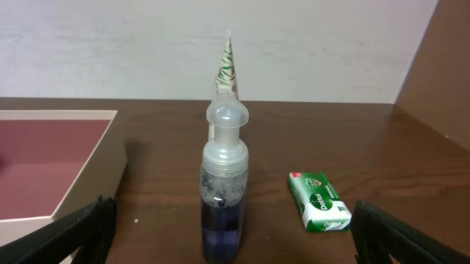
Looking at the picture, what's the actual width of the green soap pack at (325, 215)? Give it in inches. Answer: Around 2.2 in
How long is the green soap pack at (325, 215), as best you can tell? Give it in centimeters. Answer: Around 8.4 cm
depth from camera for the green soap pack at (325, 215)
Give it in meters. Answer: Around 0.280 m
